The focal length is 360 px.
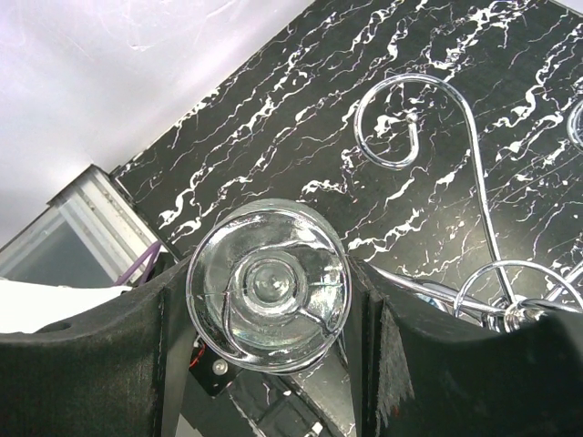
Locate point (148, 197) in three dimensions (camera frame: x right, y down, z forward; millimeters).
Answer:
(-226, -39, 561)

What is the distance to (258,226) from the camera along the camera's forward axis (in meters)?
0.127

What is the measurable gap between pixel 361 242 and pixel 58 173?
0.471 m

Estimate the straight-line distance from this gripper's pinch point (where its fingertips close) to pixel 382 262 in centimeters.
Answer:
36.1

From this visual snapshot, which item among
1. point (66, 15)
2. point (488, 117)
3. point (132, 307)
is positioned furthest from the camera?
point (488, 117)

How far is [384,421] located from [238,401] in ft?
1.369

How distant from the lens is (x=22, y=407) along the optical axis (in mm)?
50

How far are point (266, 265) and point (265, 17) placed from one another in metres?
0.611

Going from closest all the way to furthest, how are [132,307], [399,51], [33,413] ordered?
[33,413] → [132,307] → [399,51]

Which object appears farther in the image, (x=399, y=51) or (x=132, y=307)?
(x=399, y=51)

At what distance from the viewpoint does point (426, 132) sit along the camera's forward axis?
0.532 m

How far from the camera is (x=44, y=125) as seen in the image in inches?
18.89

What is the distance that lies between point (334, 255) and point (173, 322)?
5.8 centimetres

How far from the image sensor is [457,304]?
0.448 metres

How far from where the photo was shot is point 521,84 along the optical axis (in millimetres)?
536

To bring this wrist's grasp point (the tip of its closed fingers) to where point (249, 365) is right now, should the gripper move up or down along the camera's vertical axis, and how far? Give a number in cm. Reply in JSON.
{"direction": "down", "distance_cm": 3.1}

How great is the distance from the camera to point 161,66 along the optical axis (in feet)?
1.781

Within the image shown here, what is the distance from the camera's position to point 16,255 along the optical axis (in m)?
0.564

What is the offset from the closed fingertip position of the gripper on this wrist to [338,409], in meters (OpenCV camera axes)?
(0.065, 0.214, 0.289)

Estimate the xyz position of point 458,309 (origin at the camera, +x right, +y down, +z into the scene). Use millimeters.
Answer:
(209, 109, 446)

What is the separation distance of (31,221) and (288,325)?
0.619 meters

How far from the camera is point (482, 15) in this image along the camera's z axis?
0.580 m

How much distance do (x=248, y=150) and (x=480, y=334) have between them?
523 mm

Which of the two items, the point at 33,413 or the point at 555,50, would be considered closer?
the point at 33,413

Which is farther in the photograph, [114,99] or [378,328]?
[114,99]

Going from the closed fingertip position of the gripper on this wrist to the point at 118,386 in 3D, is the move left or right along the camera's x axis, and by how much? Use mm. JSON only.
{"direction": "left", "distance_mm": 27}

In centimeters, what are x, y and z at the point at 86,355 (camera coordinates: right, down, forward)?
(-3.5, 2.3, 6.0)
